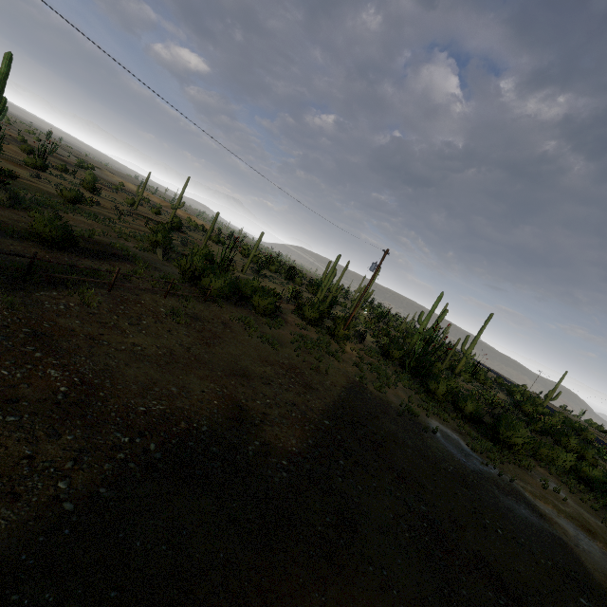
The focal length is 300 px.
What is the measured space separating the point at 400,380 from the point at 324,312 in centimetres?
878

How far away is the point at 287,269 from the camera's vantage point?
191 ft

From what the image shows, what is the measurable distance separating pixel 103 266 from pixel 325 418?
1178cm

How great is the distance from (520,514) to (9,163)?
54664 mm

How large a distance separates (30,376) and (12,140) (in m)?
106

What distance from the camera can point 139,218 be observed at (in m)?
44.2

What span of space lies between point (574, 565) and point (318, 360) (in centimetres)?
1161

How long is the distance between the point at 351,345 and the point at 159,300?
53.0 ft

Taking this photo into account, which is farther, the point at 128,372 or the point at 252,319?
the point at 252,319

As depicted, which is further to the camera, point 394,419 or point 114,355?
point 394,419

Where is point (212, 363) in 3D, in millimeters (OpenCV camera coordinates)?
(-2947, 1960, 9875)

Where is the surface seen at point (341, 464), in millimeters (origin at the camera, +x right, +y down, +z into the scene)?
(1013, 4242, 8008)

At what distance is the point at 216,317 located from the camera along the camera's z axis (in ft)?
47.6

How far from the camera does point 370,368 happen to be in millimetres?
20453

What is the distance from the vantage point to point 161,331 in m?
10.3

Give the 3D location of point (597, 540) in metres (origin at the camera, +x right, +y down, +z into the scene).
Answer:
(11.90, 9.59, 12.30)

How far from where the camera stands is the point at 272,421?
27.0ft

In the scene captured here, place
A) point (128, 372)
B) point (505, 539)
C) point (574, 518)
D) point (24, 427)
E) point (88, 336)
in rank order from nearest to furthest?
1. point (24, 427)
2. point (128, 372)
3. point (88, 336)
4. point (505, 539)
5. point (574, 518)

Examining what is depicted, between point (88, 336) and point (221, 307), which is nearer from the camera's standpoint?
point (88, 336)

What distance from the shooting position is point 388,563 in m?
5.55

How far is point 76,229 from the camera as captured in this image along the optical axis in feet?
60.7

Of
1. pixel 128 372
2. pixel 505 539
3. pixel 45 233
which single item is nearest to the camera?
pixel 128 372

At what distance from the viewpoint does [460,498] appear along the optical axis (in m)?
9.59
